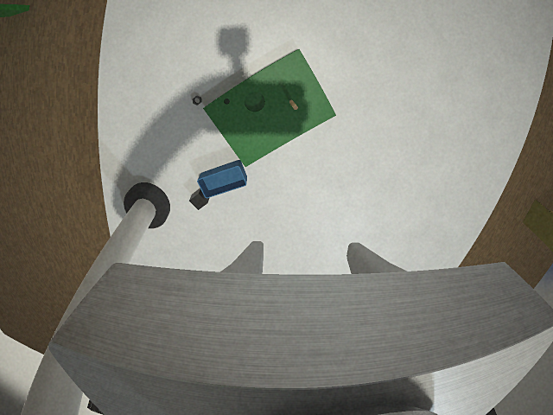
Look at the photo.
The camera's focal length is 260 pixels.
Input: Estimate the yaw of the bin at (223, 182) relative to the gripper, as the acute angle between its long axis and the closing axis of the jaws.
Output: 19°
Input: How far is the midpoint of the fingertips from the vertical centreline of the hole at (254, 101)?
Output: 0.04 metres
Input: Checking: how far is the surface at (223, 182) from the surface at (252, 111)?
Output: 0.13 metres
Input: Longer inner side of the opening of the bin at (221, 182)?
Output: 0.07 metres
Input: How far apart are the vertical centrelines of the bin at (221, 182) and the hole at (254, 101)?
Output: 0.14 metres
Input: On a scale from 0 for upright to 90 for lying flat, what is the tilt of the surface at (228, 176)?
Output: 90°
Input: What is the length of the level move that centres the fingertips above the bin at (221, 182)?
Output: 0.13 metres
